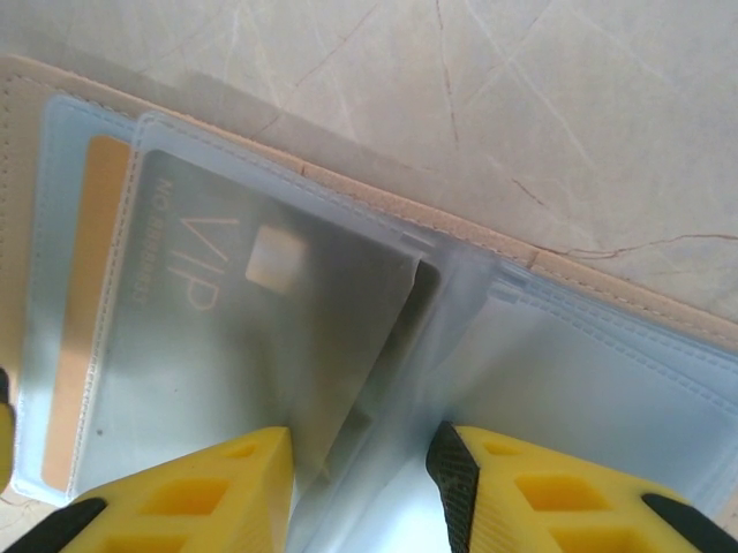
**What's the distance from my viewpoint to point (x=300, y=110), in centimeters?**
8.0

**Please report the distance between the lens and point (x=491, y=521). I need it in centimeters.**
6.3

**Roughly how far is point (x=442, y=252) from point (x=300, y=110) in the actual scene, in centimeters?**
3.5

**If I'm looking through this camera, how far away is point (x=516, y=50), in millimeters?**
72

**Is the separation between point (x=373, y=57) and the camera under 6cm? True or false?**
false

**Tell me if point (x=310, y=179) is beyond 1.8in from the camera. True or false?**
true

